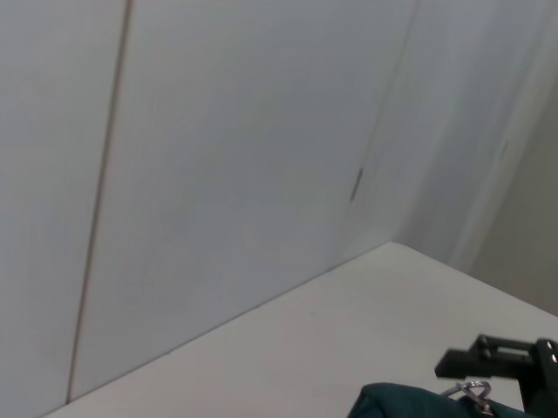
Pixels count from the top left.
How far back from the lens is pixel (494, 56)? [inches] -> 34.1 inches
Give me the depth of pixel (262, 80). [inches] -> 16.1 inches
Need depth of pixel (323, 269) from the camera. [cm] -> 68.9 centimeters
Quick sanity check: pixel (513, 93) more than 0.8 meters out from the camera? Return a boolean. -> true
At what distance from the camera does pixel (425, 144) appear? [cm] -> 78.7 centimeters
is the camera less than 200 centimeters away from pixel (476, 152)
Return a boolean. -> true
